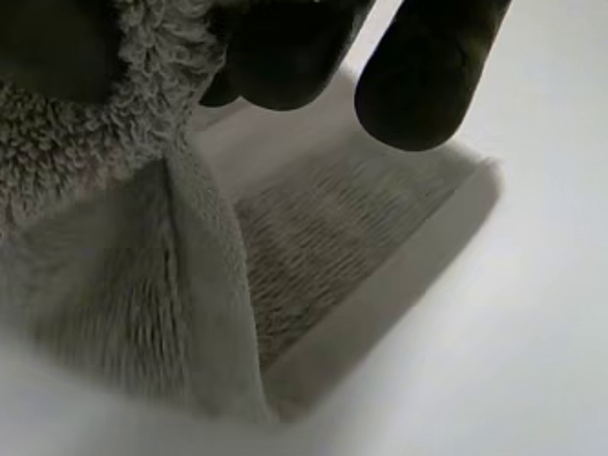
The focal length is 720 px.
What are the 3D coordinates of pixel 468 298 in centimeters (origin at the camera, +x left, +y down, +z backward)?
(-5.9, 2.5, -28.2)

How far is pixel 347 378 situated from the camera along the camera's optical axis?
237 mm

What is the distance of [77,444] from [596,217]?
0.27 metres

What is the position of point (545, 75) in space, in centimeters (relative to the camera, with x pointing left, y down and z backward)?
(-14.6, -9.4, -46.1)

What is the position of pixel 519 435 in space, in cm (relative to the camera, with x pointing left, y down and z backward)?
(-6.8, 6.6, -25.3)

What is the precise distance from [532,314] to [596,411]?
0.126 feet

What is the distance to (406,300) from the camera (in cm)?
26.8

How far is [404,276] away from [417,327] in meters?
0.02

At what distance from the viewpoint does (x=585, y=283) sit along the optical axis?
12.67 inches

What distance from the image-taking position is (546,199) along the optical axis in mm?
354

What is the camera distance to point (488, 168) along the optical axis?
13.62 inches

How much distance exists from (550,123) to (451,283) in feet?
0.56

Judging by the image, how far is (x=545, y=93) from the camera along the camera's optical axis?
0.44 m

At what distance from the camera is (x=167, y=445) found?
196 mm

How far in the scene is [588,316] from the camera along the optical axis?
30.9 centimetres

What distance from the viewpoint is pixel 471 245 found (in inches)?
11.96

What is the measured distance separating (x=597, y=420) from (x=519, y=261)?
0.07 meters

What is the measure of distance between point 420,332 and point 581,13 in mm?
410
